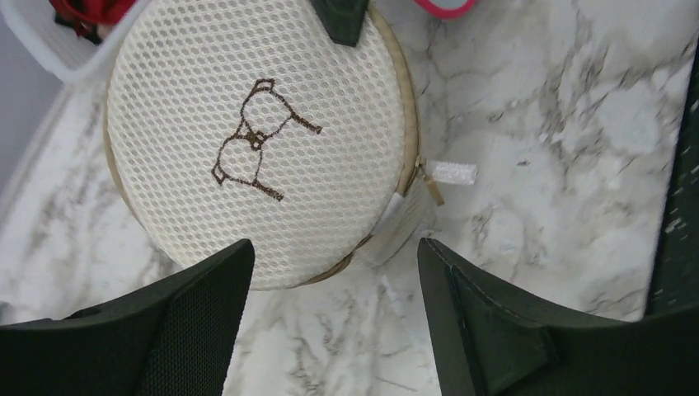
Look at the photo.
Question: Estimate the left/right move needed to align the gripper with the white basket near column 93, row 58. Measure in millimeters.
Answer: Left: 234 millimeters

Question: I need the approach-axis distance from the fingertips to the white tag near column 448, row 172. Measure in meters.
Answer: About 0.039 meters

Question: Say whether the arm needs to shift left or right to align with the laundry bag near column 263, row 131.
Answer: Left

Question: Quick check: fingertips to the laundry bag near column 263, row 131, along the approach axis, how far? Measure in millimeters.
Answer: About 56 millimeters

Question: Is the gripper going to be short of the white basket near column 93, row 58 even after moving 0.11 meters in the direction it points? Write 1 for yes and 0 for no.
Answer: 1

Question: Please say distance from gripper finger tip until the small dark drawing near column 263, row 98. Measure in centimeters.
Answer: About 7.9 centimeters

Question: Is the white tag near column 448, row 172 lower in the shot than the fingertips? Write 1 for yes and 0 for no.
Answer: 0

